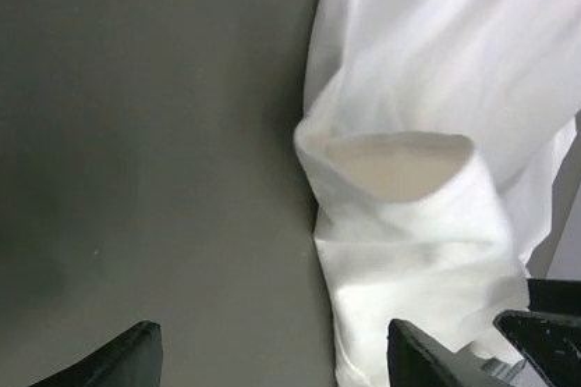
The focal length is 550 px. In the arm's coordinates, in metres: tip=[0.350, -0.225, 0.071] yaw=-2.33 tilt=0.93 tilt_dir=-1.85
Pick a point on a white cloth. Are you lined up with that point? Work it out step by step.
White cloth: at (464, 43)
Going straight down, the gripper lands at: (152, 274)
Error right in the image ≈ 0.161 m
Error up in the image ≈ 0.059 m
Image right, in the arm's axes = (cos(yaw), sin(yaw)) = (cos(-2.33), sin(-2.33)) = (-0.688, -0.725)
Image up, in the arm's axes = (-sin(yaw), cos(yaw)) = (0.725, -0.688)
Move = error right * image right + error up * image up = 0.161 * (-0.688, -0.725) + 0.059 * (0.725, -0.688) = (-0.068, -0.157) m
Target = tip + move = (0.350, -0.225) + (-0.068, -0.157) = (0.282, -0.382) m
Distance to move = sqrt((-0.068)^2 + (-0.157)^2) = 0.171 m
Lined up (within 0.02 m)? 0.171 >= 0.02, so no
